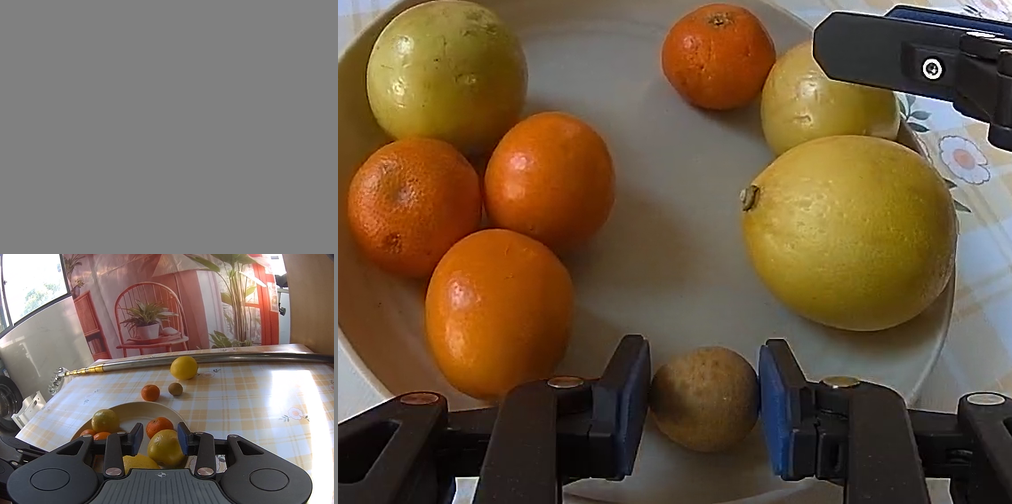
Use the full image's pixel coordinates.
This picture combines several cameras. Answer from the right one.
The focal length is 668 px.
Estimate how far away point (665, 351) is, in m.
0.177
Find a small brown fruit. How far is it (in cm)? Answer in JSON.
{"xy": [704, 410], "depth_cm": 13.3}
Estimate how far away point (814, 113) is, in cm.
19.9
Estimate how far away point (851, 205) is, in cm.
16.4
